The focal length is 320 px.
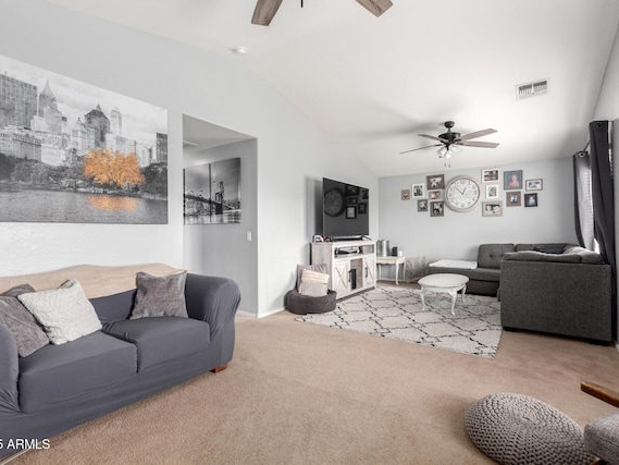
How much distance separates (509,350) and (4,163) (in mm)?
4240

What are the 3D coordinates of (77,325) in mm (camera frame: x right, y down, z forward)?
(-1440, 576, 2064)

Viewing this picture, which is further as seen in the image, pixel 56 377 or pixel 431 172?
pixel 431 172

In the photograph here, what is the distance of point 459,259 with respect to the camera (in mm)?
6258

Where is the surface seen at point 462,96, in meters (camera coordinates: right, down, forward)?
(1.92, -1.70, 3.97)

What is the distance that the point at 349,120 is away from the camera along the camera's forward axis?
16.3ft

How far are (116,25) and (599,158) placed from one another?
14.9ft

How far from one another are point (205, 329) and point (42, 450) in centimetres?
99

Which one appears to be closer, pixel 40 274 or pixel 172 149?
pixel 40 274

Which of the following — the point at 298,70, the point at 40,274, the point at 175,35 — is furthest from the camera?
the point at 298,70

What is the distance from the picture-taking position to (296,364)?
8.75 ft

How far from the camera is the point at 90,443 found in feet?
5.65

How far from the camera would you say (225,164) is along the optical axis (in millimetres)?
4463

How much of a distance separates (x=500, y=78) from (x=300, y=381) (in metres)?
3.82

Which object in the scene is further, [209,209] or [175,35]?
[209,209]

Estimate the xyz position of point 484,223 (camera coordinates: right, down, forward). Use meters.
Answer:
(3.35, -0.17, 6.03)

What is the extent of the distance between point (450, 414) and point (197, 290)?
1954 mm

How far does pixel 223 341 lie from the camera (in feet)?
8.31

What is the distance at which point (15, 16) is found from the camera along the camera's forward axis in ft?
7.69

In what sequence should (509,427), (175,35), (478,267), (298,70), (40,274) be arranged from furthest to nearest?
(478,267) → (298,70) → (175,35) → (40,274) → (509,427)

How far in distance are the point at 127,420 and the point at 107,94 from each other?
8.21 ft

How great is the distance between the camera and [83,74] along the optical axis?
265 cm

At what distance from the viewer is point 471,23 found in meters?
2.94
